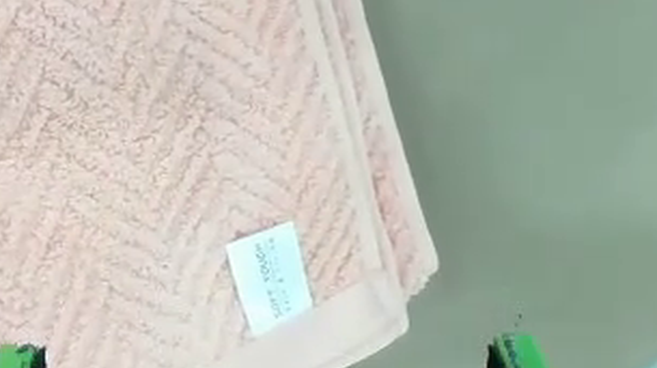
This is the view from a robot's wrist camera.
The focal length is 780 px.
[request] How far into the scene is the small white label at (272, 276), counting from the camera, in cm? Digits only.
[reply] 27.5
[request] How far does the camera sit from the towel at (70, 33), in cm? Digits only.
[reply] 24.0
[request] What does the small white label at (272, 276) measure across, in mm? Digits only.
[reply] 26
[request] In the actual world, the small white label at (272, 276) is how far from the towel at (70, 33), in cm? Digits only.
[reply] 11.0
